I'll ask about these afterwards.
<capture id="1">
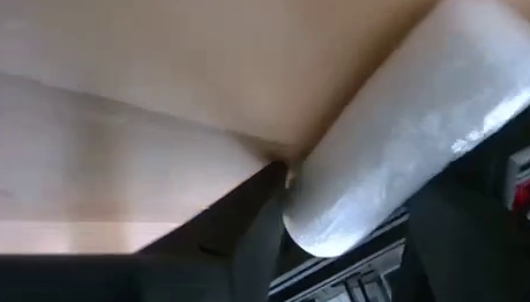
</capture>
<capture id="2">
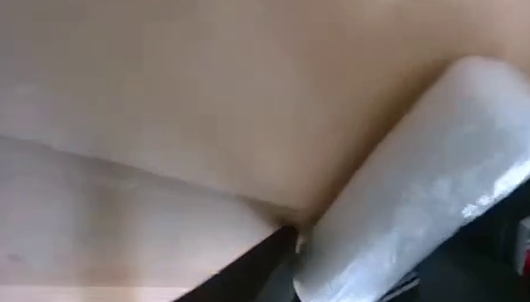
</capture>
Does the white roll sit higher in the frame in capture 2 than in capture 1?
no
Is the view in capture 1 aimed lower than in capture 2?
yes
